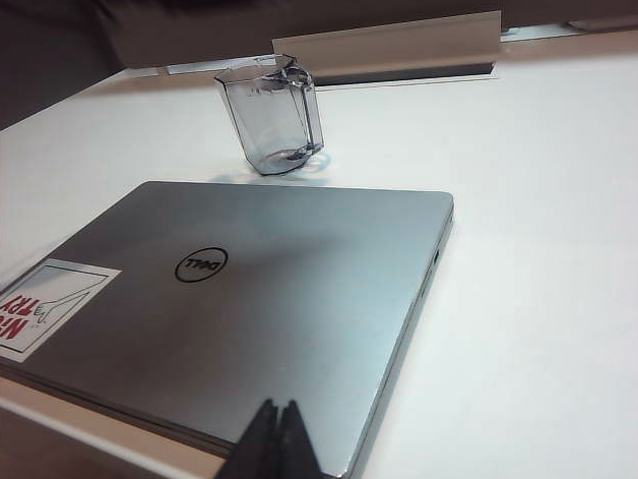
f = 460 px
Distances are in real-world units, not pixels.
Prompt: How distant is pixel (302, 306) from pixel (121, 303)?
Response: around 5.2 inches

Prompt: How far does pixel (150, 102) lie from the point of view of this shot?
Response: around 32.4 inches

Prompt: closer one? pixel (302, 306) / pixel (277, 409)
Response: pixel (277, 409)

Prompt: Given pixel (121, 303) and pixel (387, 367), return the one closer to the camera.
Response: pixel (387, 367)

